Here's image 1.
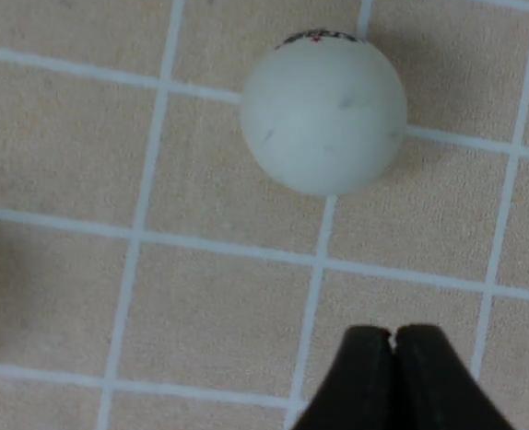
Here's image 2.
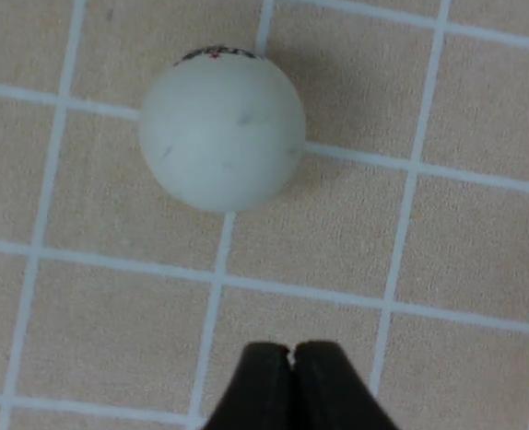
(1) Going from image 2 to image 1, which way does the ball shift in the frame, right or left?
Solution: right
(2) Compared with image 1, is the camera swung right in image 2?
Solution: yes
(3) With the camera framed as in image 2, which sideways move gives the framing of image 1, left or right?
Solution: left
